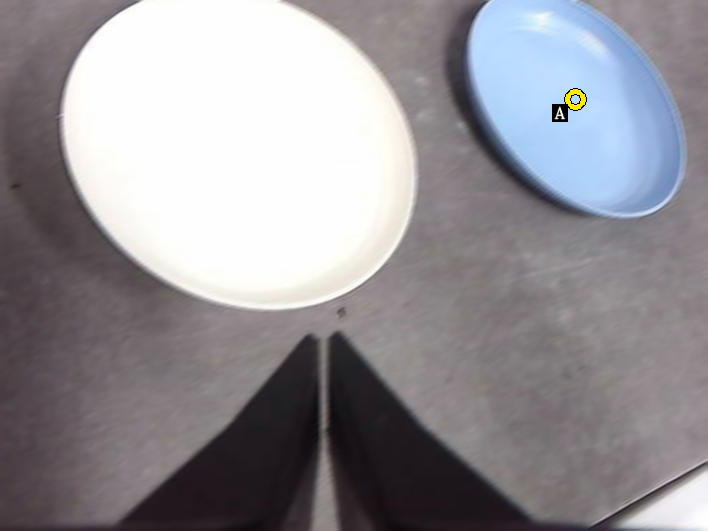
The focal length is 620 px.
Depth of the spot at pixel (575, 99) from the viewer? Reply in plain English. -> Approximately 51.5 centimetres.
